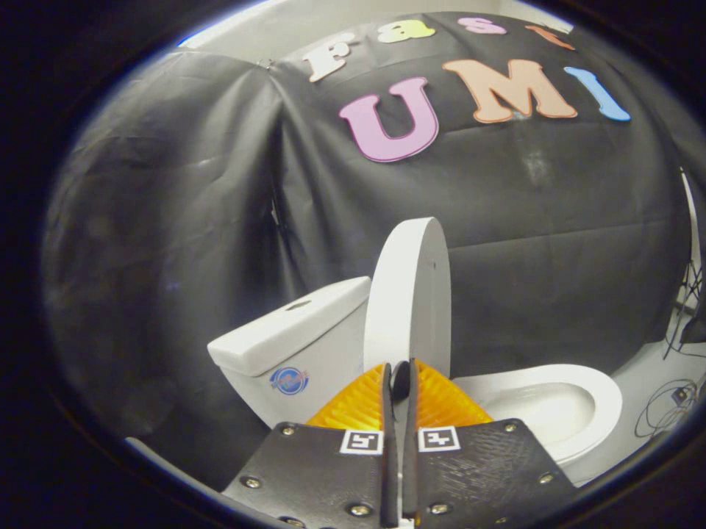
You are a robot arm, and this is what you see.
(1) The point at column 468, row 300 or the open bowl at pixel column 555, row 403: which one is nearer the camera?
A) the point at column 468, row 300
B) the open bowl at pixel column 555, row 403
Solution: B)
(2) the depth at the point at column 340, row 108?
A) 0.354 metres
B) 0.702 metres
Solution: B)
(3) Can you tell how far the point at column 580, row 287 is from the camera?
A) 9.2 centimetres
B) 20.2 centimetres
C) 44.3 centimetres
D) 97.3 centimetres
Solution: C)
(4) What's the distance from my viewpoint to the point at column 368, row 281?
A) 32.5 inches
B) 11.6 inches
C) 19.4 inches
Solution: C)
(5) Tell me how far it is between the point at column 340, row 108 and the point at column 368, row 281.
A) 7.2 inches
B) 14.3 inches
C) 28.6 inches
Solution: C)
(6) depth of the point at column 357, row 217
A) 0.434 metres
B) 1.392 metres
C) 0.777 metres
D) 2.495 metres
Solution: C)
